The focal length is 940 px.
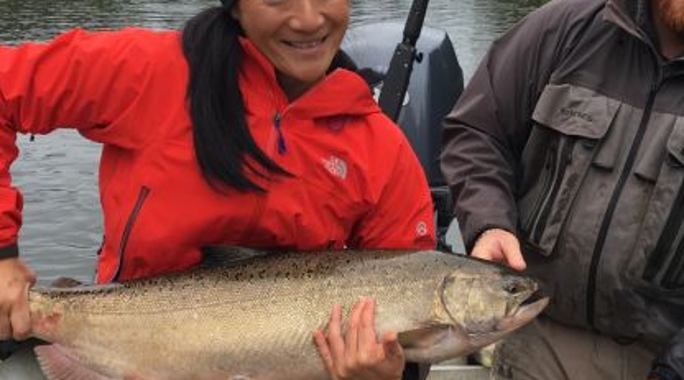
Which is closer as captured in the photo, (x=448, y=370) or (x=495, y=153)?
(x=495, y=153)

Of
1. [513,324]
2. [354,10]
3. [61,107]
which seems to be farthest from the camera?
[354,10]

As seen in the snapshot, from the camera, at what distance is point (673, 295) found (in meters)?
3.38

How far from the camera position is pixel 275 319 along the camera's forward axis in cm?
300

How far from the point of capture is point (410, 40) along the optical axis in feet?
20.5

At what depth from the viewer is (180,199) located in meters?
2.68

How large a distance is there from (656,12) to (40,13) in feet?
86.8

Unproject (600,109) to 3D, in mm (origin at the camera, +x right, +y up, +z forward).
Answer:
(952, 296, 3399)

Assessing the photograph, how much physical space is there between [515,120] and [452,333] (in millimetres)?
1001

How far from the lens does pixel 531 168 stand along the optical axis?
144 inches

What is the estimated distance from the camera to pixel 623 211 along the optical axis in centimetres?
335

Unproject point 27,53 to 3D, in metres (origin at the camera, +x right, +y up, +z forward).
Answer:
(-0.88, 0.38, 2.64)

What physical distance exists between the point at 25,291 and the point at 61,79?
2.01ft

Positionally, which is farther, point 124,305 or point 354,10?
point 354,10

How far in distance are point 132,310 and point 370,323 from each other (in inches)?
28.8

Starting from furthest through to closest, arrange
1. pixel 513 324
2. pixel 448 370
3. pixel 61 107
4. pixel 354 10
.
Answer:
pixel 354 10 → pixel 448 370 → pixel 513 324 → pixel 61 107

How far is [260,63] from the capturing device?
2.78 m

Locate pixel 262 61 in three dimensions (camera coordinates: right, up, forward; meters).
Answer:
(-0.24, 0.38, 2.78)

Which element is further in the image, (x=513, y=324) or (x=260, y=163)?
(x=513, y=324)

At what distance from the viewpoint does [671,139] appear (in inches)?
128

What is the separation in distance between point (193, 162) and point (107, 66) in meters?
0.35

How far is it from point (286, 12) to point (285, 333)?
3.31ft

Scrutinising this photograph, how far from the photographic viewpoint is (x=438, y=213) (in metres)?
6.32
